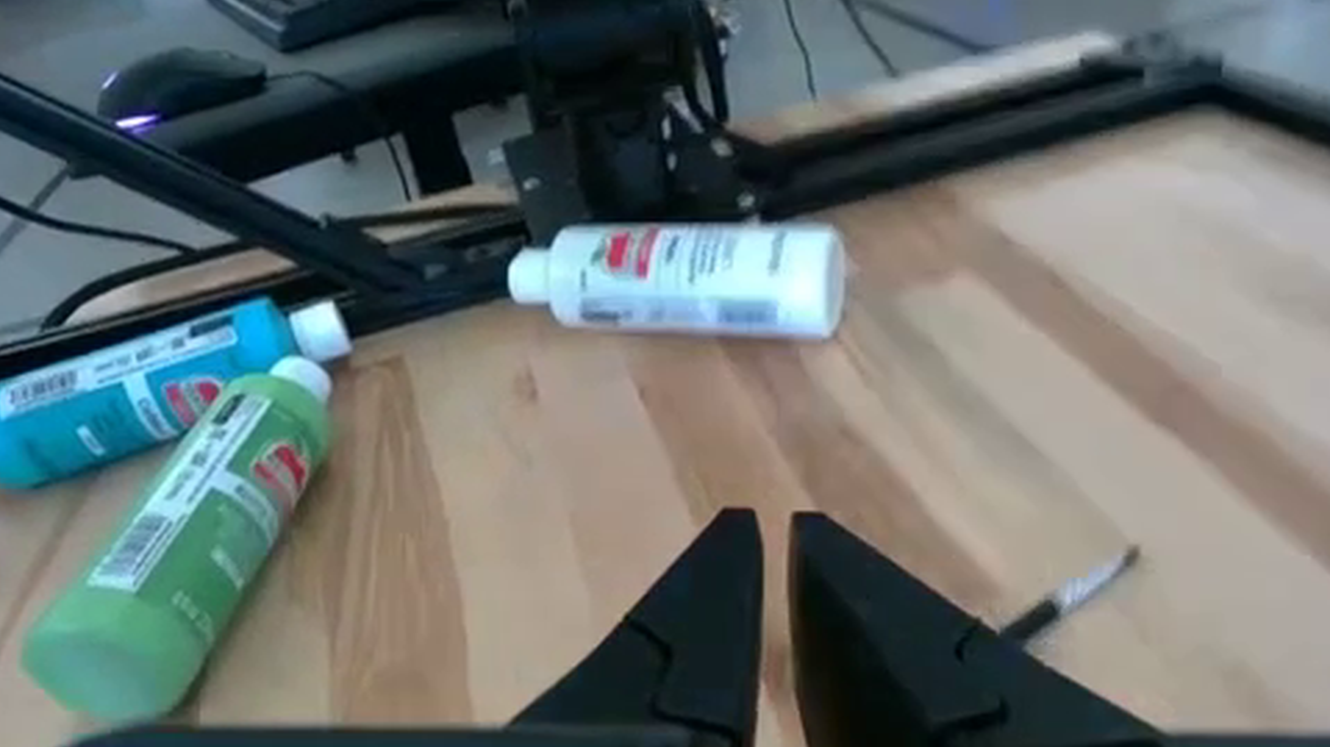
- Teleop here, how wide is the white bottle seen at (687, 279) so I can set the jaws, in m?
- 0.050 metres wide.
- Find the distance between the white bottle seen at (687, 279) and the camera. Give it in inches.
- The camera is 16.2 inches from the white bottle seen at (687, 279).
